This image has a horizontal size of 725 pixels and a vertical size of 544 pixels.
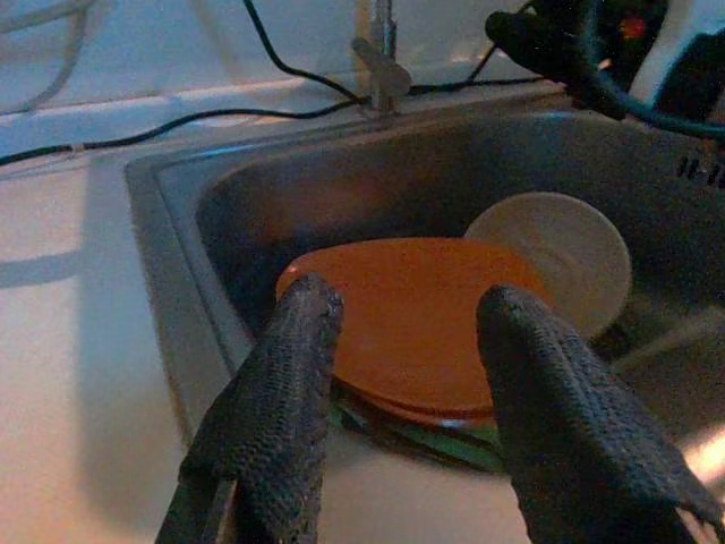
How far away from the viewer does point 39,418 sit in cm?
16.2

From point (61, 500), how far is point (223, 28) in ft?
1.350

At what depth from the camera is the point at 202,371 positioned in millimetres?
173

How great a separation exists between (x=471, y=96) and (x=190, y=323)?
1.573 ft

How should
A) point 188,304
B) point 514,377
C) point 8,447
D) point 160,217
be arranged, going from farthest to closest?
point 160,217
point 188,304
point 8,447
point 514,377

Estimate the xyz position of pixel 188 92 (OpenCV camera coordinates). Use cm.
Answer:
(-17.1, -17.8, 43.2)

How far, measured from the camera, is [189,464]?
0.199 feet

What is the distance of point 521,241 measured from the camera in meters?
0.395

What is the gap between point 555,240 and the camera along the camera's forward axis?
0.391 m

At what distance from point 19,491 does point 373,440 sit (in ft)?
0.359

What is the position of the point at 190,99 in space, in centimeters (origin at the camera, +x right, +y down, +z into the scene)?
(-16.9, -17.2, 43.2)

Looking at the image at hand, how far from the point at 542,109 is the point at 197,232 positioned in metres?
0.409

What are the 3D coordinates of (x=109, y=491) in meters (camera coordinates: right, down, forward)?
(-0.080, 0.065, 0.140)

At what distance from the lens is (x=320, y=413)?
0.070m

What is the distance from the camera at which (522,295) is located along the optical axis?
0.291 ft

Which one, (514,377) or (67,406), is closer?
(514,377)

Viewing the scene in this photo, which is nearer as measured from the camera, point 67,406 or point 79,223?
point 67,406

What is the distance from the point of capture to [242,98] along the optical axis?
1.491 feet

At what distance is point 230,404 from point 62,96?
0.440m

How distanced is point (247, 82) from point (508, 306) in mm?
444

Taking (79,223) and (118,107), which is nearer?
(79,223)

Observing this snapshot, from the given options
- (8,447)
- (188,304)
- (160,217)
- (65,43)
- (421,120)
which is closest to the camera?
(8,447)

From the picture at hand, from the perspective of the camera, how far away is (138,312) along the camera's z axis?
0.211 metres
